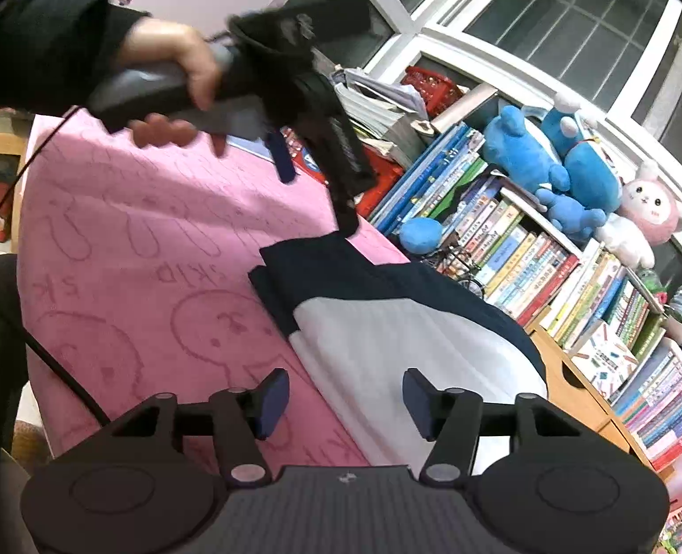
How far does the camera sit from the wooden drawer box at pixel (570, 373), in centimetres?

46.4 cm.

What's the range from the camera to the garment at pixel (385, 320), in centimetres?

22.3 cm.

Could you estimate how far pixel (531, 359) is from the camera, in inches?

13.0 in.

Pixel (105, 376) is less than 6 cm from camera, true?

No.

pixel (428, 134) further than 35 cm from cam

Yes.

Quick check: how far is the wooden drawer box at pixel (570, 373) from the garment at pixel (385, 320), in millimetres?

465 mm.

